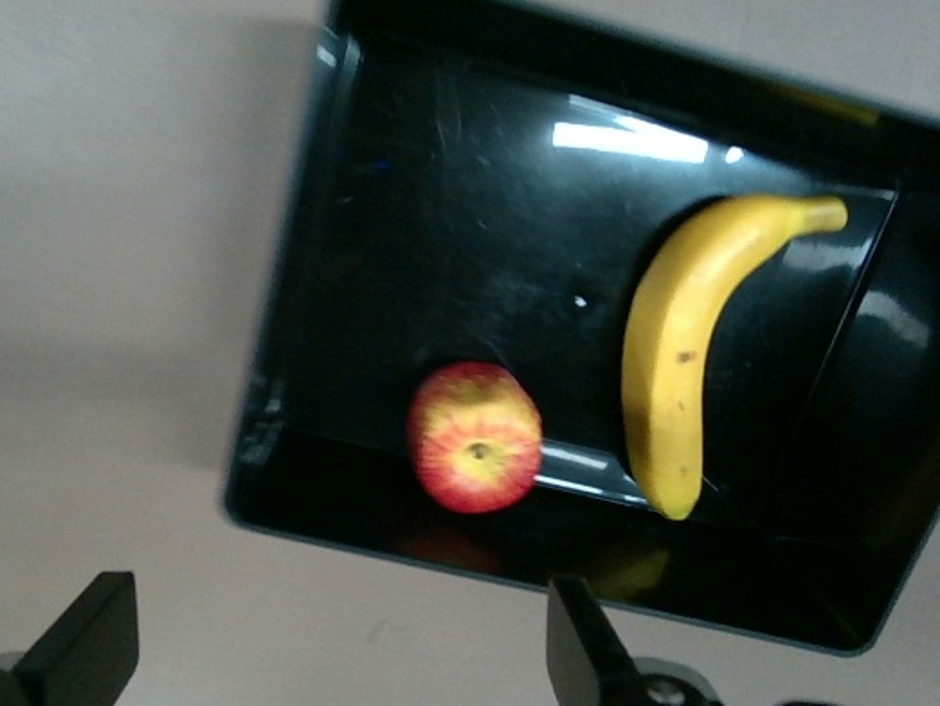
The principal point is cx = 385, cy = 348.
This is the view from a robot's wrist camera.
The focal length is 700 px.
> from the fingertips to the curved yellow banana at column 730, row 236, what's the x, y, z offset in centimeters? axes are x right, y down, z forward.
18.2, -11.8, 18.2
> Compute the offset of the small round red-and-yellow streaked apple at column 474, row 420 from the fingertips (where they meet when closed) in the camera frame, x right, y down, z forward, in centimeters.
5.3, -2.7, 17.4
